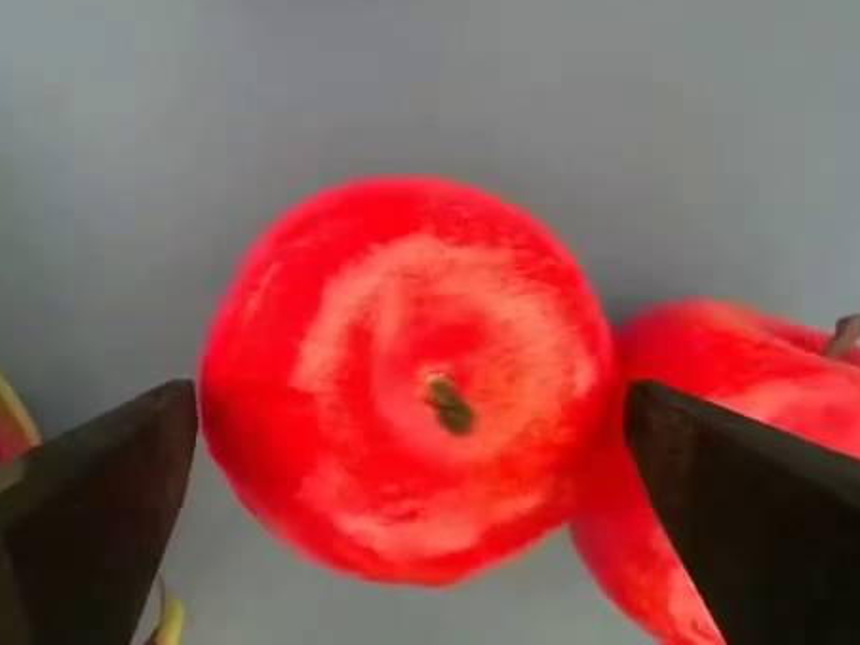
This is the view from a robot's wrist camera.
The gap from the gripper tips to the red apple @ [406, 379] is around 2 centimeters.
